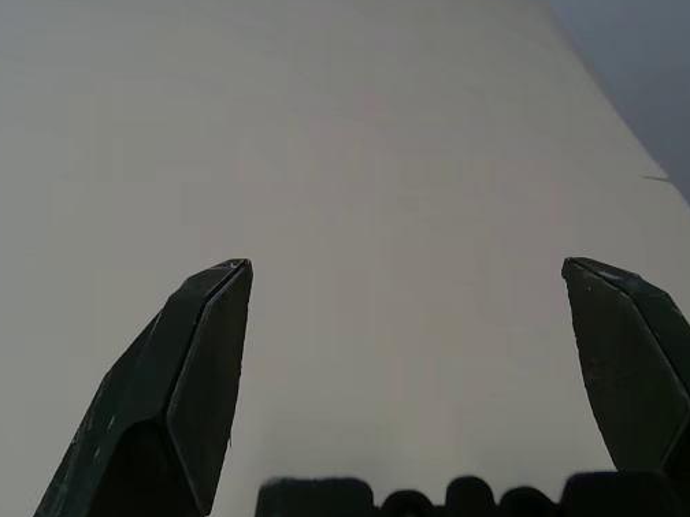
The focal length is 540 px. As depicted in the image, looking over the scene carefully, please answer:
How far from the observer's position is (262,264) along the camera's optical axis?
28.0 cm

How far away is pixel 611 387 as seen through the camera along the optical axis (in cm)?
9.9

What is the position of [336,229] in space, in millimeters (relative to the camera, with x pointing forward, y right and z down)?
(313, -5, -17)

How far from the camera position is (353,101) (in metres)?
0.453

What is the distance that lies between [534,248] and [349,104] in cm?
20.5

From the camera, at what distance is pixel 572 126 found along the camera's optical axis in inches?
19.43

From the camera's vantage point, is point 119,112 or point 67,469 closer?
point 67,469

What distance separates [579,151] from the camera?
0.454m

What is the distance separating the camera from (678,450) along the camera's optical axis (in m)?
0.077

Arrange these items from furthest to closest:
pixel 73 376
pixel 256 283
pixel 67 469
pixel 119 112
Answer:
1. pixel 119 112
2. pixel 256 283
3. pixel 73 376
4. pixel 67 469

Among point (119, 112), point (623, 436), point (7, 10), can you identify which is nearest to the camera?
point (623, 436)

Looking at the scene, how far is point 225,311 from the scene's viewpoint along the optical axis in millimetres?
106

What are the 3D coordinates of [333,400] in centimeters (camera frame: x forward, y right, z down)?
(22.4, -0.5, 5.8)

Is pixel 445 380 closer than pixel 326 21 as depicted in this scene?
Yes

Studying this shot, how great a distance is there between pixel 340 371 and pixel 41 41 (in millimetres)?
394

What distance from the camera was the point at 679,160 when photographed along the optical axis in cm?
112.3

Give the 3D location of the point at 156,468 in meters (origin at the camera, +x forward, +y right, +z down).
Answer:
(0.080, -0.027, 0.031)

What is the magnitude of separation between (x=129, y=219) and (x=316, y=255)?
101mm

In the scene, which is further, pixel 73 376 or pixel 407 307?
pixel 407 307

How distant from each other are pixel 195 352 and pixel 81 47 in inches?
17.70

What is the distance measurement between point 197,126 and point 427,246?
18.4cm

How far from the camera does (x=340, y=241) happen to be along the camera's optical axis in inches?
12.03

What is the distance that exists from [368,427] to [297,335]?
0.178 feet
